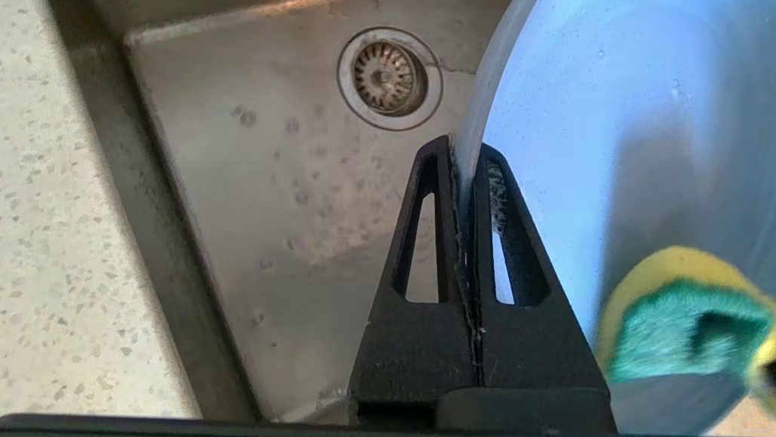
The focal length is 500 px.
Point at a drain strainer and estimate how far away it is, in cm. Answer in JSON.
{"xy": [389, 74], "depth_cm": 54.4}
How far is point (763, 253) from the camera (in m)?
0.210
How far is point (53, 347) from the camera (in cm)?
20.5
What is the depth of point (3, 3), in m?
0.234
